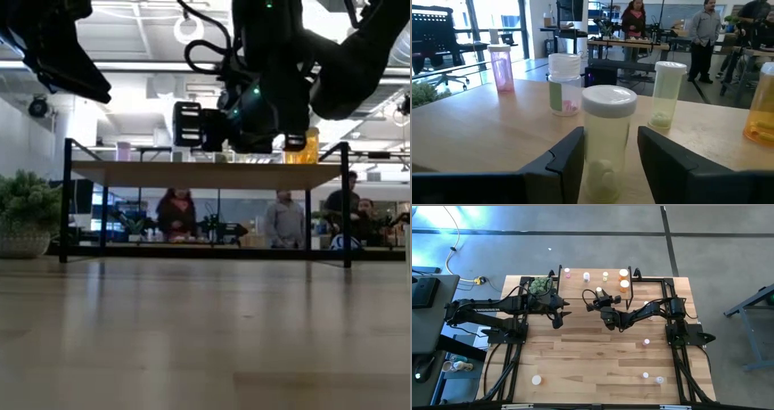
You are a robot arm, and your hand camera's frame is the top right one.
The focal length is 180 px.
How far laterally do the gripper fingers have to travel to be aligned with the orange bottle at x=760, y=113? 13.5 centimeters right.
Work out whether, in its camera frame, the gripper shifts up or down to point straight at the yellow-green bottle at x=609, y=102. Up.
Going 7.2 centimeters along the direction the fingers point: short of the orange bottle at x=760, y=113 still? No.
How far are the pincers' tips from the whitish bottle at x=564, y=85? About 9.2 centimeters.
